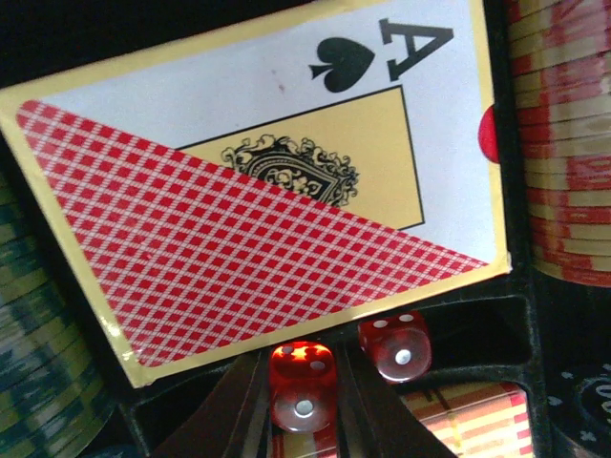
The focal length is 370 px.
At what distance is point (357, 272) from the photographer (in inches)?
2.89

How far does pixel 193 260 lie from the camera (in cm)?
6.9

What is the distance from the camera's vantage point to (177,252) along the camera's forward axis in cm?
6.9

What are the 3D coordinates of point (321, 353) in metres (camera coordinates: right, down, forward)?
(0.004, 0.028, 0.084)

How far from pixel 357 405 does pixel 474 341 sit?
4.8 cm

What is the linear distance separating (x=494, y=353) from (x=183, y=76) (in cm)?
9.4

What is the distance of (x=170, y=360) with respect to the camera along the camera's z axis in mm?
76

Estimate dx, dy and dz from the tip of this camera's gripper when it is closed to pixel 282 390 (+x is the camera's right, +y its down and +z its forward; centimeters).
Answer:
(-0.5, 0.0, -1.6)

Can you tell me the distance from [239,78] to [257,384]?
0.055m

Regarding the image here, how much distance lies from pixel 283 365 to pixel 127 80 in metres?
0.063

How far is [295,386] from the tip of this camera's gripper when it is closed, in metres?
0.016

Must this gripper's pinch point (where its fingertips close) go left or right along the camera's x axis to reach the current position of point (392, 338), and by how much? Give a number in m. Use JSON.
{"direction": "right", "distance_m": 0.019}

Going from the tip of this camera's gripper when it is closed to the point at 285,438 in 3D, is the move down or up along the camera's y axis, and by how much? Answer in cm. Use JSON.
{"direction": "down", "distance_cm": 1.8}

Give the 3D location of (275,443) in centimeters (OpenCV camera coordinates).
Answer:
(-0.7, 5.4, 9.4)

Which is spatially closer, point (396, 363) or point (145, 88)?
point (145, 88)

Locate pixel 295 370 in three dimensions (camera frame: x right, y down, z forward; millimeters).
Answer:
(-1, 30, 80)

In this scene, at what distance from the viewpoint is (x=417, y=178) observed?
0.233 ft

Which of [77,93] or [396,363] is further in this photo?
[396,363]

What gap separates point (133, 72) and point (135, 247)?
0.030 m

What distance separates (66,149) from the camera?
0.064 m

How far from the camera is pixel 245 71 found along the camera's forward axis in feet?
0.207

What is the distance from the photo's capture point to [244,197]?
0.219 ft

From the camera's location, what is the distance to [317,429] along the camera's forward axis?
8.3 cm

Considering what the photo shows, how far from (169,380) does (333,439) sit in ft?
0.142
